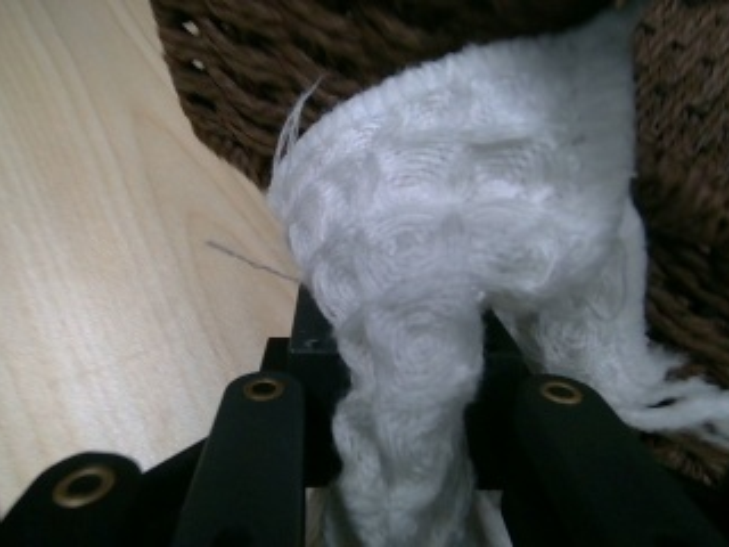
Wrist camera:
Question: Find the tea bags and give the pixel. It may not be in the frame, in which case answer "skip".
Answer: skip

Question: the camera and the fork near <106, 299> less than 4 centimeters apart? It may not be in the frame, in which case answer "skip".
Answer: skip

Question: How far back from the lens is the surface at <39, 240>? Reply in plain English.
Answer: It's 12.7 centimeters away.

